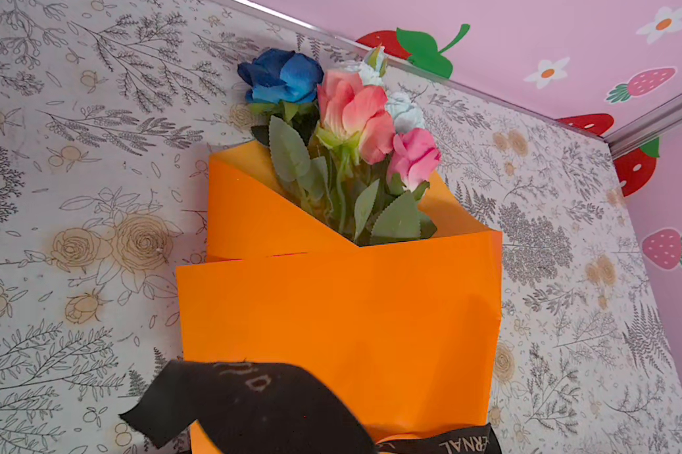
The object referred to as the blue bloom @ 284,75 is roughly 76 mm long.
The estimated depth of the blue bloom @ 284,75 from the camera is 376 mm.
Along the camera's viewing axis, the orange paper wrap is 367 mm out.
